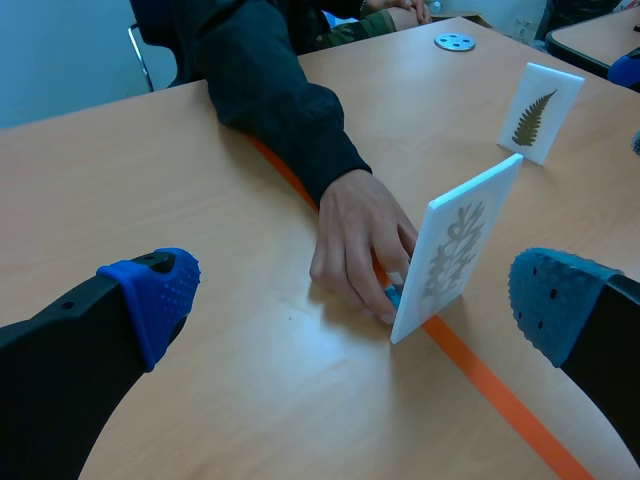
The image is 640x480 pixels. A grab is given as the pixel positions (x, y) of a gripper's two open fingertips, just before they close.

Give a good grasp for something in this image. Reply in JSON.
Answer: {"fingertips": [[424, 200], [507, 233]]}

